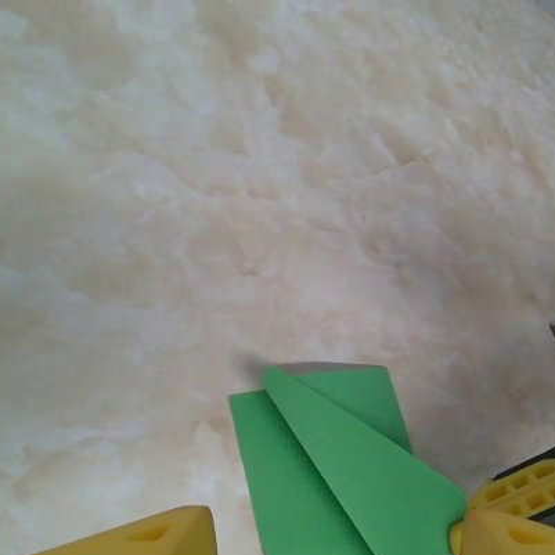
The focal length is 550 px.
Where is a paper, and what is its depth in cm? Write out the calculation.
Position in the image: (353, 512)
Endpoints: (260, 540), (463, 495)
Span in pixels = sqrt((463 - 260)^2 + (540 - 495)^2) = 208 px
True span ≈ 9.1 cm
Depth = focal length * true span / span in pixels = 550 * 9.1 / 208 = 24.1 cm
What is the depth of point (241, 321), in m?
0.26
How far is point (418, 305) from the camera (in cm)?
32.9
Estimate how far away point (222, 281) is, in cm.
25.4
